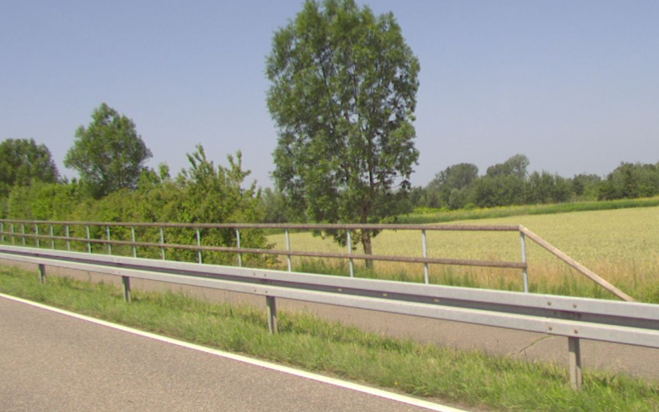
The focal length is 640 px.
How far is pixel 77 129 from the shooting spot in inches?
1041

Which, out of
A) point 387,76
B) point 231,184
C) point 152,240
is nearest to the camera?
point 387,76

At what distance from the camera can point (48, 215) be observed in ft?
98.2

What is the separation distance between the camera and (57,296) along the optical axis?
1121 centimetres

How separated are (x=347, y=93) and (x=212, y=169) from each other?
542 cm

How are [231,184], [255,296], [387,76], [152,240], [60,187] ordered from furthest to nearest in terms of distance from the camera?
[60,187]
[231,184]
[152,240]
[387,76]
[255,296]

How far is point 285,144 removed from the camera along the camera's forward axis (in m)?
15.4

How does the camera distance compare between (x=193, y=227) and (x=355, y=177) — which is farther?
(x=193, y=227)

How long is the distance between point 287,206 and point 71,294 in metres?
5.94

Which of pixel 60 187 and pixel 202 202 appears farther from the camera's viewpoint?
pixel 60 187

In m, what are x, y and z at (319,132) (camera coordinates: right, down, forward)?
(-0.18, -1.53, 13.91)

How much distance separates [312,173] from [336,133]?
1225 mm

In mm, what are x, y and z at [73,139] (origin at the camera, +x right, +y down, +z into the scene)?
(-9882, -2515, 26508)

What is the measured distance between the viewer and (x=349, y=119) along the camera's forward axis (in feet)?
45.9

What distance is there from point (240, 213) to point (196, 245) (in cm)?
202

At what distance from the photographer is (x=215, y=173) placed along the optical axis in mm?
19534

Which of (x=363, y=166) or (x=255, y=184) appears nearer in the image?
(x=363, y=166)

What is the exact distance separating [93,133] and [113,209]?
3.61 metres

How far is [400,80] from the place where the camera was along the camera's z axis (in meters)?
14.3

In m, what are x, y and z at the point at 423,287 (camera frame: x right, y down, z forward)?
(1.69, 1.42, 11.38)

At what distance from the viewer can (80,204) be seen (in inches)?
1168

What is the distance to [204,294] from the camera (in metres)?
12.4

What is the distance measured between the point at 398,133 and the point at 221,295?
15.8 ft
